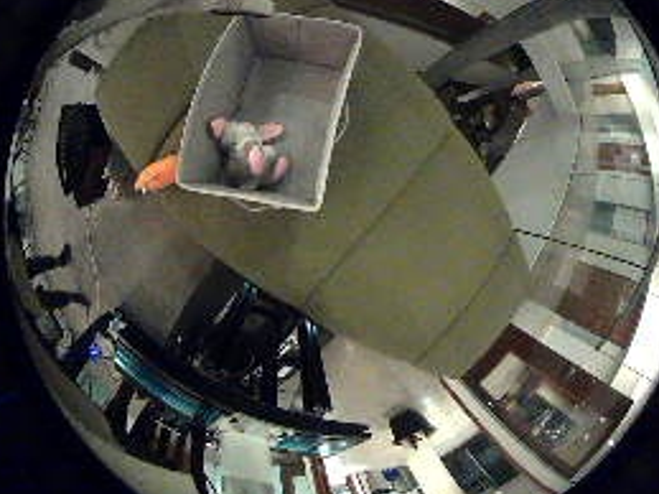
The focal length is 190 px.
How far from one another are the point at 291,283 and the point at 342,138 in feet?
1.28

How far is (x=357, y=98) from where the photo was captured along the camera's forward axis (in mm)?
378

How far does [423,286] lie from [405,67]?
676 mm

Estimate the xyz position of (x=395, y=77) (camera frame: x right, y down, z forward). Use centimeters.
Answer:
(17.0, -45.1, 36.7)

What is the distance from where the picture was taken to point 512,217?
2.04 meters

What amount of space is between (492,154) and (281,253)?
559.2cm

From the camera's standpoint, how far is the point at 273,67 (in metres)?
0.31

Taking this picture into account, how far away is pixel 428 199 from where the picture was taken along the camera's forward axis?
1.600 ft

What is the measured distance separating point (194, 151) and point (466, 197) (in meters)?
0.72

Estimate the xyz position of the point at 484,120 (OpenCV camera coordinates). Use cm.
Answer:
(417.7, -329.6, 336.8)

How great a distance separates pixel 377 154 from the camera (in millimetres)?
430

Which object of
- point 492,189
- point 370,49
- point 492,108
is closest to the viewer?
point 370,49

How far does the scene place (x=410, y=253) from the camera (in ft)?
1.74

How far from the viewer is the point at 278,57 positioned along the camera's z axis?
30.1 centimetres

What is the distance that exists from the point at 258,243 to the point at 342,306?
292mm

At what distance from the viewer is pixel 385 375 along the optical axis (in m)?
1.38

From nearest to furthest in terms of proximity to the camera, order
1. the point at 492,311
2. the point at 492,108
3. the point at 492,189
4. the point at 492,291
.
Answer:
the point at 492,189, the point at 492,291, the point at 492,311, the point at 492,108

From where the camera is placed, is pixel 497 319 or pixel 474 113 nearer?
pixel 497 319

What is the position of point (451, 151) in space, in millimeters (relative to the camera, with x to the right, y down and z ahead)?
(364, -279, 452)

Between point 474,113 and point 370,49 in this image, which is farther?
point 474,113

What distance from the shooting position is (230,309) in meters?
0.49

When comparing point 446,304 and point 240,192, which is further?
point 446,304

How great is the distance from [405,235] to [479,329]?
721mm
